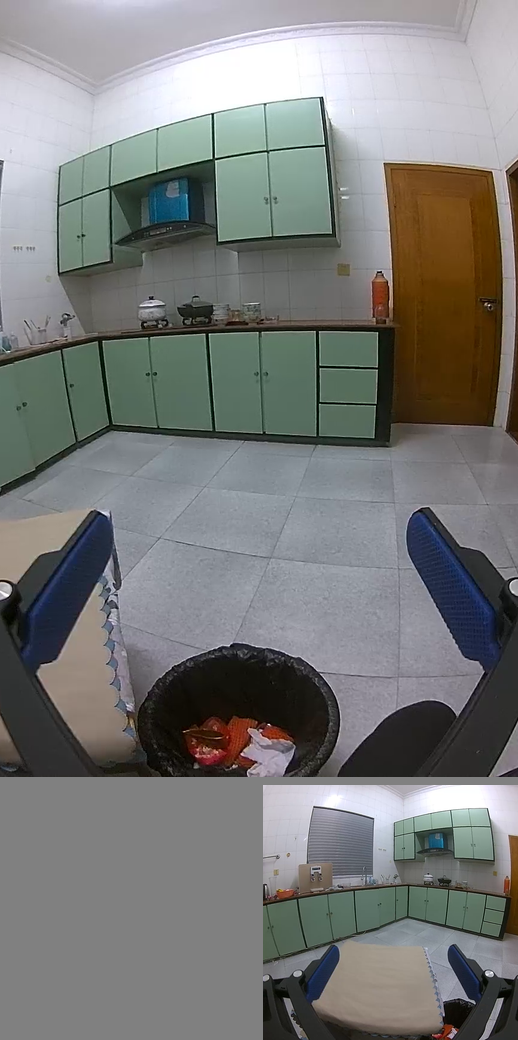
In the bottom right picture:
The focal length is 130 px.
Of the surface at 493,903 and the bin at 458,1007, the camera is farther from the surface at 493,903.
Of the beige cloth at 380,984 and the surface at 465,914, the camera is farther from the surface at 465,914.
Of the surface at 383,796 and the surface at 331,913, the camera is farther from the surface at 383,796.
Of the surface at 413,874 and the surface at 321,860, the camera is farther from the surface at 413,874.
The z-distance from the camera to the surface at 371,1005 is 0.41 meters.
